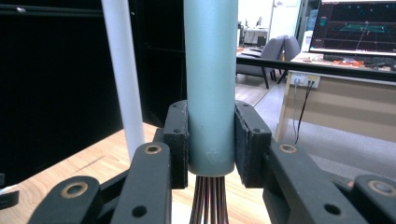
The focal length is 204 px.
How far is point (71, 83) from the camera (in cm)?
114.2
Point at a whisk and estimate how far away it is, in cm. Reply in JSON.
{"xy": [211, 93], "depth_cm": 8.6}
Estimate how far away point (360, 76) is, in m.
0.878
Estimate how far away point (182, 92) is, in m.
1.522
